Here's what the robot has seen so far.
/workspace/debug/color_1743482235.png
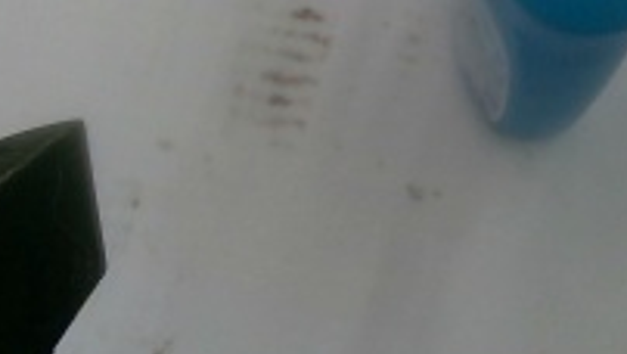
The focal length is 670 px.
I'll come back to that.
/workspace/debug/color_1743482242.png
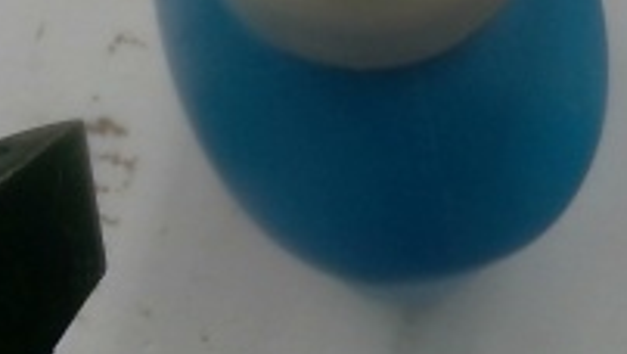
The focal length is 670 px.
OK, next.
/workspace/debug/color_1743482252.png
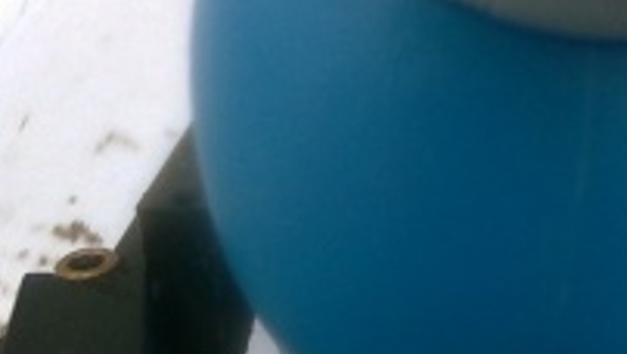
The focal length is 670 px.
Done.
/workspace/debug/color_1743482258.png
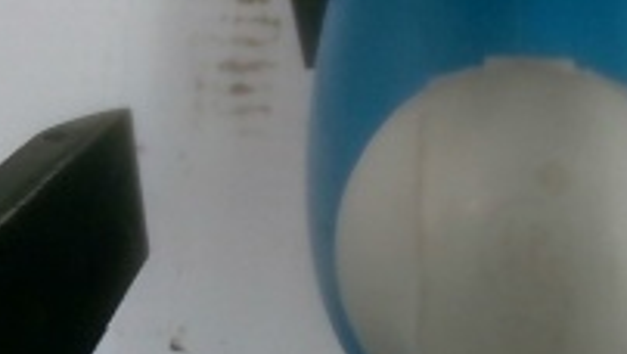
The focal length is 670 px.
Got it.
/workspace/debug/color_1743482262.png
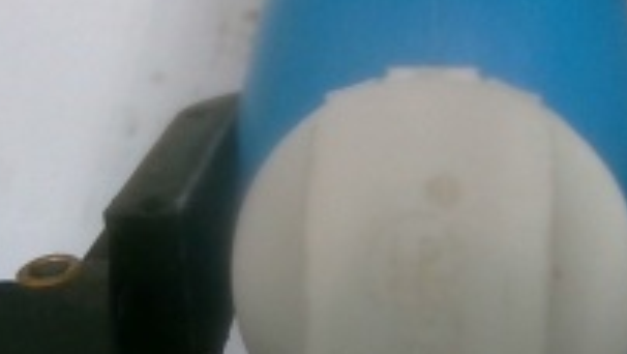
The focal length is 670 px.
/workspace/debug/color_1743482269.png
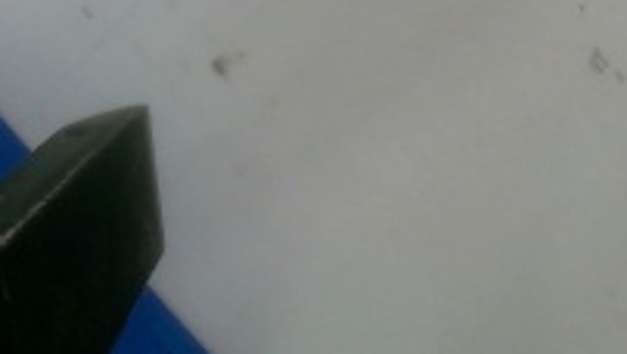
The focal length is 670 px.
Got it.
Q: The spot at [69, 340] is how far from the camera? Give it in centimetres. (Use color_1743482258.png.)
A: 8.4
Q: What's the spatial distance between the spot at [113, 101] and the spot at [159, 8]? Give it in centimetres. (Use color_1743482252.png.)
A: 4.1
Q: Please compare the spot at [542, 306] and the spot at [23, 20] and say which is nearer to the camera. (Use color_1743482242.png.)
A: spot at [542, 306]
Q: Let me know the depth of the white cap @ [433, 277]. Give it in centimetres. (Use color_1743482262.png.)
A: 5.9
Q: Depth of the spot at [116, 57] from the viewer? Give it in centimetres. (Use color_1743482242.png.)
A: 25.0
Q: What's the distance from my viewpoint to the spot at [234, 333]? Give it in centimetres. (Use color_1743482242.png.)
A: 22.9
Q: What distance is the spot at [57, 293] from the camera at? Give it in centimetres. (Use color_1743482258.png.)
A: 8.0
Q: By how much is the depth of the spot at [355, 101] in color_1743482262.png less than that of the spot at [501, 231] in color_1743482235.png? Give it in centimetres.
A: 23.7
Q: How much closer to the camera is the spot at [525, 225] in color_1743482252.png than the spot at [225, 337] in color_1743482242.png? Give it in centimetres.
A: 17.6
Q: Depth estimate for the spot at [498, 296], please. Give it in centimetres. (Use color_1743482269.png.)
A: 26.6
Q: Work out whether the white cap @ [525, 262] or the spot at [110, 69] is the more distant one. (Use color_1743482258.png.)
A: spot at [110, 69]
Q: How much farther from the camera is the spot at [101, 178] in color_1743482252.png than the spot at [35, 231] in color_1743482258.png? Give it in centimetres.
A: 15.1
